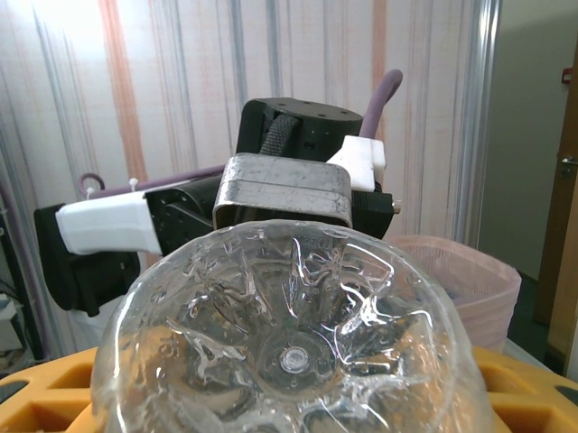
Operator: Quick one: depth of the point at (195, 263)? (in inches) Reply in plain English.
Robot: The depth is 3.1 inches.
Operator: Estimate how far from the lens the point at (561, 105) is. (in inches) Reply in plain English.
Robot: The depth is 79.9 inches.
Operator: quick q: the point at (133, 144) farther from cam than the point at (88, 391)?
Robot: Yes.
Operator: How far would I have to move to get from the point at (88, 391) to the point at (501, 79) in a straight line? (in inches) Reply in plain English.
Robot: My estimate is 116.7 inches.
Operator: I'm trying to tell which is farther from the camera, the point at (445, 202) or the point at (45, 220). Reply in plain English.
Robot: The point at (445, 202).
